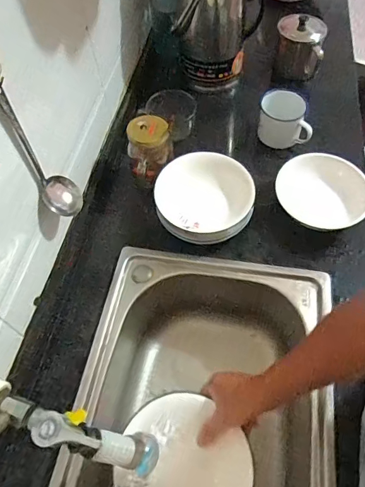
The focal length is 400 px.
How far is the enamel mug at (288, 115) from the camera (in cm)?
82.2
